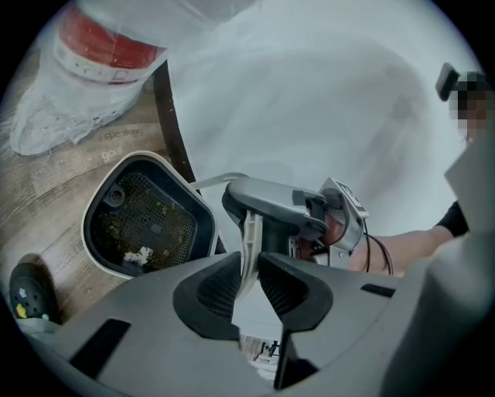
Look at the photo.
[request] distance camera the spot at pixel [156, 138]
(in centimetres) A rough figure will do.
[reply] 31
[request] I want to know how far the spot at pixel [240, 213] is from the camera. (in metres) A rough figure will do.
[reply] 0.12
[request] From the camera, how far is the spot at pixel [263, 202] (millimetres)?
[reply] 102
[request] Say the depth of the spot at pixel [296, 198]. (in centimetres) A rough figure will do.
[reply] 10
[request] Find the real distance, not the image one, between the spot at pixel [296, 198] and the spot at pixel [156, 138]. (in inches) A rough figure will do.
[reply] 18
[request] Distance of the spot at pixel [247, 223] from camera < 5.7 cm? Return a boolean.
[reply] False
